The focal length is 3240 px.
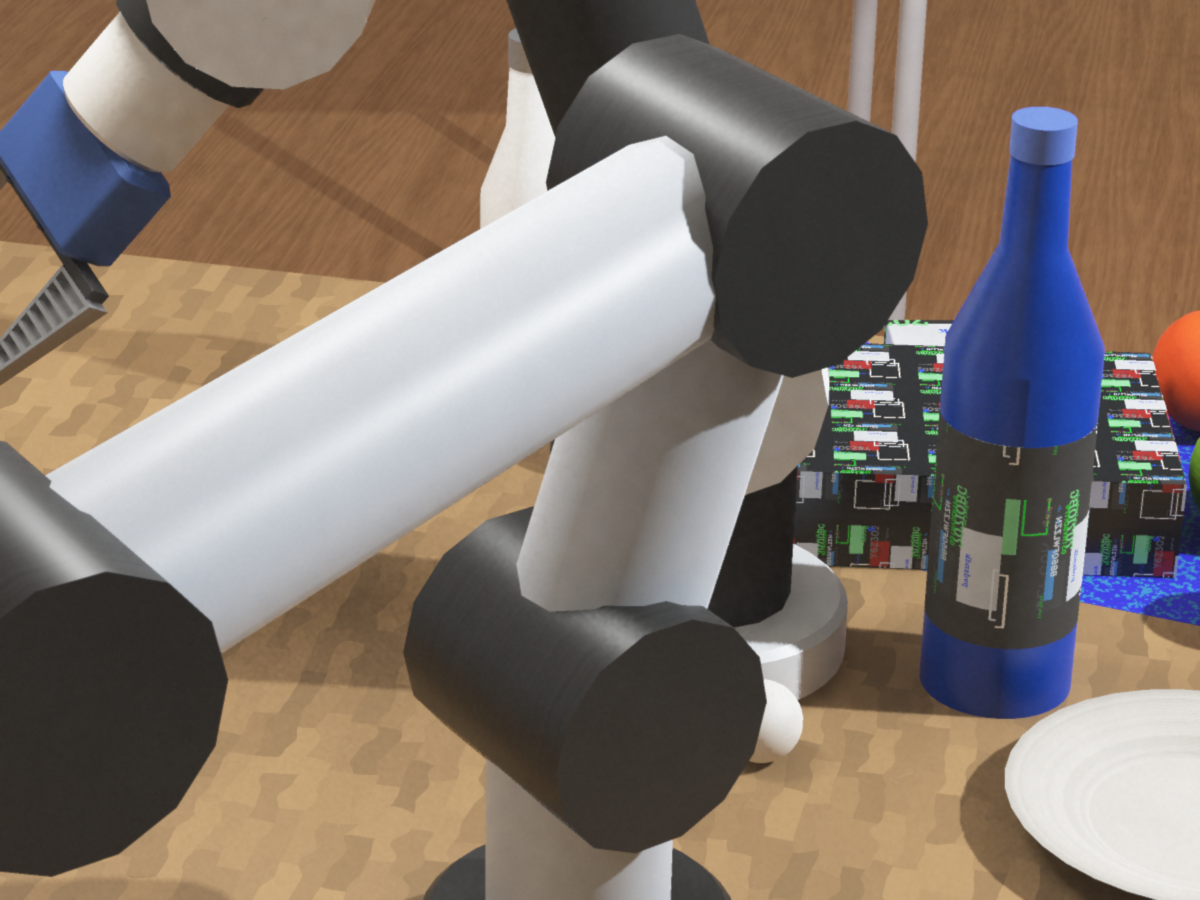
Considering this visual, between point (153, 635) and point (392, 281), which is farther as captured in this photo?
point (392, 281)

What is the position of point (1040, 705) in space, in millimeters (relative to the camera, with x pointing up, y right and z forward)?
(-126, 217, 1598)

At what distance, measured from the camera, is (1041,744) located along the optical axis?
5.072ft

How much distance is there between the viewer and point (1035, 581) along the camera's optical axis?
156.2 centimetres

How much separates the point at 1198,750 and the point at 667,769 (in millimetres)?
372

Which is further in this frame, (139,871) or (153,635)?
(139,871)

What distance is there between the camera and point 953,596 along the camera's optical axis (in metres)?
1.58

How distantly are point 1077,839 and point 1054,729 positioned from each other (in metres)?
0.09

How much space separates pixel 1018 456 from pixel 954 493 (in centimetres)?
4.2

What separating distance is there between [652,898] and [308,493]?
350mm

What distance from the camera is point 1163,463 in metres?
1.72

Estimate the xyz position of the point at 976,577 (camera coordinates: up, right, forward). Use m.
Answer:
(-0.062, 0.182, 1.565)

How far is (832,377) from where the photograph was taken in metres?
1.80

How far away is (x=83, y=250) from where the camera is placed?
1550mm

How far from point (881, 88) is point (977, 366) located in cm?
275.5

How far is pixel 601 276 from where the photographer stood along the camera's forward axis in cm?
117.3

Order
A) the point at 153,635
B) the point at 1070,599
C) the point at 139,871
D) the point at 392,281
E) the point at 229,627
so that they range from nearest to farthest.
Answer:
the point at 153,635 < the point at 229,627 < the point at 392,281 < the point at 139,871 < the point at 1070,599

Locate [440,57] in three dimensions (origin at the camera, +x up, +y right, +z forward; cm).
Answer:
(52.1, -21.2, 430.3)

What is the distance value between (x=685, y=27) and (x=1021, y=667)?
35.7 cm

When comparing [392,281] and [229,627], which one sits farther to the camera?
[392,281]

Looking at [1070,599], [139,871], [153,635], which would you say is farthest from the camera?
[1070,599]

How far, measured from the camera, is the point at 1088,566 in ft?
5.65

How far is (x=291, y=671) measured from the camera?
1622 millimetres
